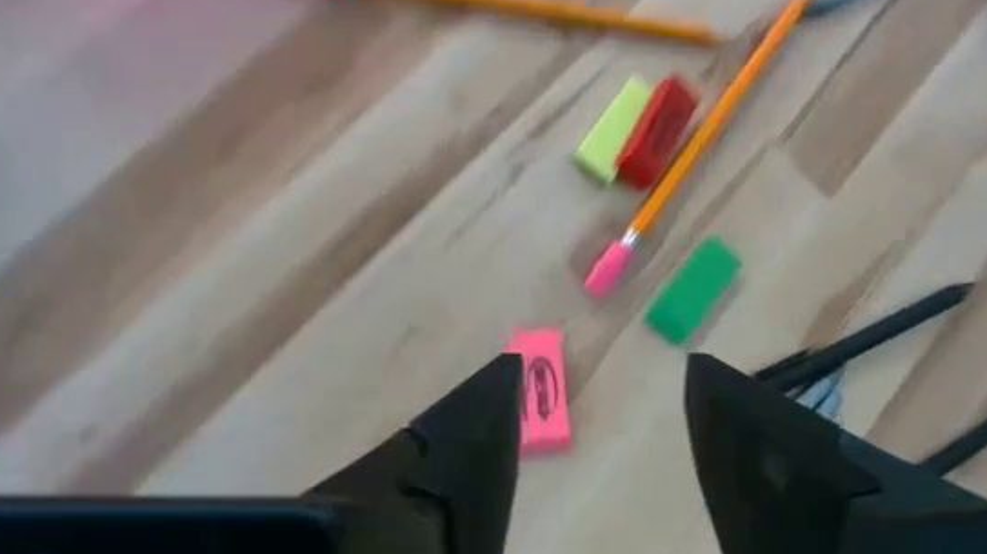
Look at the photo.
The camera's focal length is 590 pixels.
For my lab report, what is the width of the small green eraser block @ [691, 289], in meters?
Roughly 0.022 meters.
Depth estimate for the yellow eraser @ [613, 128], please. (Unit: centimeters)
Roughly 26.0 centimeters.
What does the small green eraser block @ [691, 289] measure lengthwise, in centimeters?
Roughly 5.2 centimeters.
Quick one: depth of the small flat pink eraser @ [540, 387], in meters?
Roughly 0.241 meters.
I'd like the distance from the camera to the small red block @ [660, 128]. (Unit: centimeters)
Roughly 25.6 centimeters.
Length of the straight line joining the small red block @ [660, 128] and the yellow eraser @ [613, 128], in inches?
Roughly 0.8 inches.
